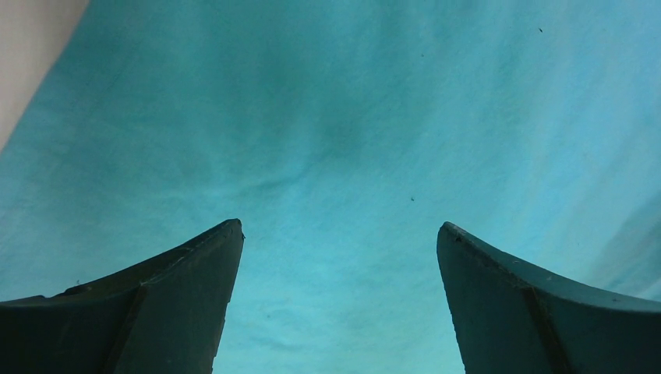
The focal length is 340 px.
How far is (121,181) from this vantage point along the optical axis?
15.6 centimetres

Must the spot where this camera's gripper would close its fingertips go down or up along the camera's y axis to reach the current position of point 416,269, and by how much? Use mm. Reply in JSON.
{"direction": "down", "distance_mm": 43}

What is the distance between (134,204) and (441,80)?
0.168 m

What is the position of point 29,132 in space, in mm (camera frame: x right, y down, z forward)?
(-125, -22, 135)

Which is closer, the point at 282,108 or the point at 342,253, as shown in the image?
the point at 282,108

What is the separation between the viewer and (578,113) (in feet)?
0.725

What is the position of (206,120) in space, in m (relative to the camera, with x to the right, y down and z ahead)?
(-0.059, -0.030, 0.153)

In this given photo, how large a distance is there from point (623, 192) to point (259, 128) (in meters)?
0.309

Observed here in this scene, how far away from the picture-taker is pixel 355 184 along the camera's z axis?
0.196m

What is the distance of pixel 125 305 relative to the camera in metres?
0.070

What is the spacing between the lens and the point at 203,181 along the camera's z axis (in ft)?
0.549

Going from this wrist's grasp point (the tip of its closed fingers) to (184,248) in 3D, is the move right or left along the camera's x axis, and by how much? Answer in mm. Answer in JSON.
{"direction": "left", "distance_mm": 49}

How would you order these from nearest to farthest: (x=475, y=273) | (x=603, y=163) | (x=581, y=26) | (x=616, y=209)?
(x=475, y=273) < (x=581, y=26) < (x=603, y=163) < (x=616, y=209)

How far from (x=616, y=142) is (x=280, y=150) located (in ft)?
0.820

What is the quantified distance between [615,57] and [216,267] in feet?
0.843

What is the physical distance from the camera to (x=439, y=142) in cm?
19.9

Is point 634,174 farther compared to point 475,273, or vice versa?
point 634,174

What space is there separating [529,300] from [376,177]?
0.419 ft

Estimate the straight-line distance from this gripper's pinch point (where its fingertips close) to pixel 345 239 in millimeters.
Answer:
67

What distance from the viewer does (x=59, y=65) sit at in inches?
5.00

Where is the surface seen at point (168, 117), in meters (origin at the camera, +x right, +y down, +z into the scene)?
(-0.074, -0.031, 0.148)

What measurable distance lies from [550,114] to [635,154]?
0.366 ft

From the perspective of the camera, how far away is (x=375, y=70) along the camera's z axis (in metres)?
0.165

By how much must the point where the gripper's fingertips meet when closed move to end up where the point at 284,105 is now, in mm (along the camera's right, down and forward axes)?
(-24, -58, 11)

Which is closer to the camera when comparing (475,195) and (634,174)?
(475,195)

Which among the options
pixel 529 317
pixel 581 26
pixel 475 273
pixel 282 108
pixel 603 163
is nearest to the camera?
pixel 529 317

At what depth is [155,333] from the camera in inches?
3.20
